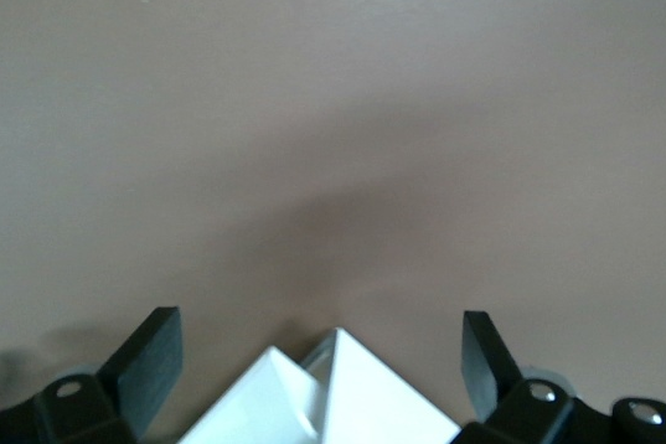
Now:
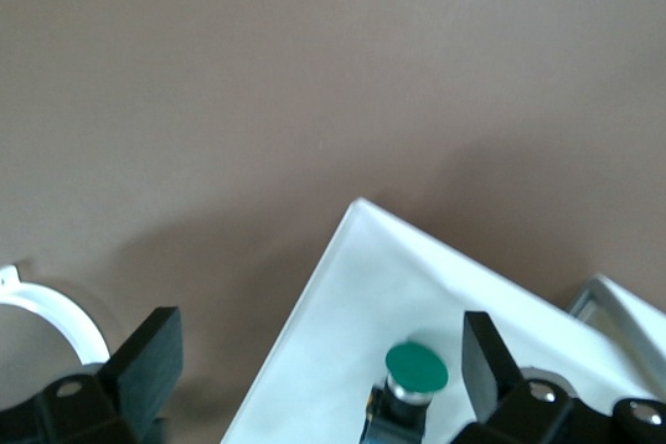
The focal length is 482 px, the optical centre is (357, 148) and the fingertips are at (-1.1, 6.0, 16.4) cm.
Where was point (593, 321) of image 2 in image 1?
[321, 364]
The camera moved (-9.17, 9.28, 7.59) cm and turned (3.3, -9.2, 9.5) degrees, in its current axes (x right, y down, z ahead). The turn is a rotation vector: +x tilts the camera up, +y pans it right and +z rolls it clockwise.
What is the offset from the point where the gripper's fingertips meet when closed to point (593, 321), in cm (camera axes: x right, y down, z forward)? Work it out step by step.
Same point in image 1: (321, 364)
Lens distortion: small
Corrected for the turn = (321, 364) rotated by (-3.3, 9.2, -9.5) degrees = (438, 396)
Parallax in x = 438 - 593 = -155 px
Pixels from centre = 438 - 357 = 81 px
Depth = (focal length * move right - pixels from centre * move ahead) / parallax = (482 * (-9.17) - 81 * 7.59) / (-155) = (-4419.94 - 614.79) / (-155) = -5034.73 / (-155) = 32.5 cm
Right of the camera ~ 16.1 cm
Down from the camera ~ 11.8 cm
From the fingertips = (right, down, depth) - fingertips = (16.1, 11.8, 32.5) - (-1.1, 6.0, 16.4) = (17.2, 5.8, 16.1) cm
Between the fingers? no
